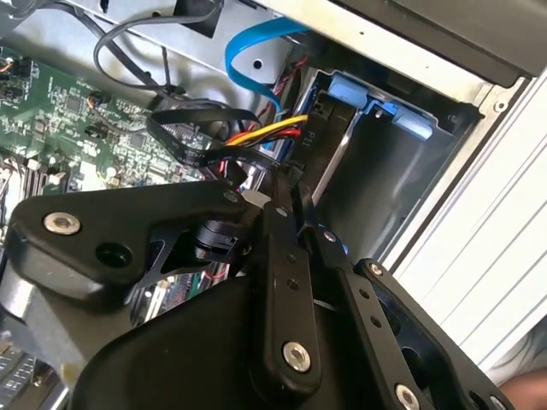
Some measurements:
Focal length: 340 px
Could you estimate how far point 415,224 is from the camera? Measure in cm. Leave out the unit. 16
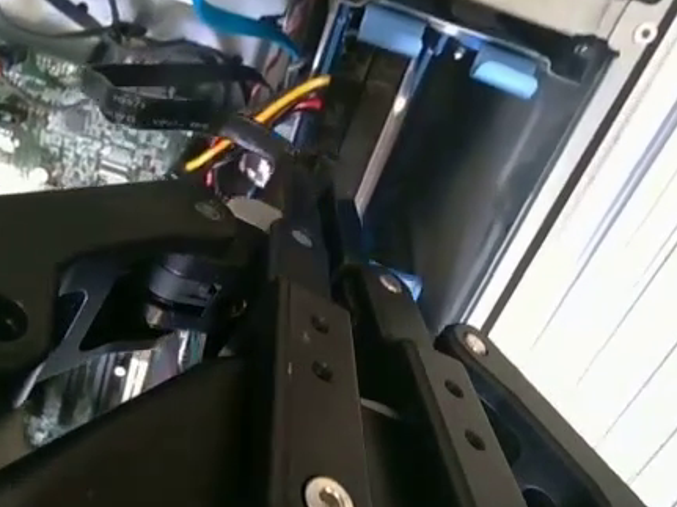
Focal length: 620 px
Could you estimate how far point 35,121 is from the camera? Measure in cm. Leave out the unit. 31
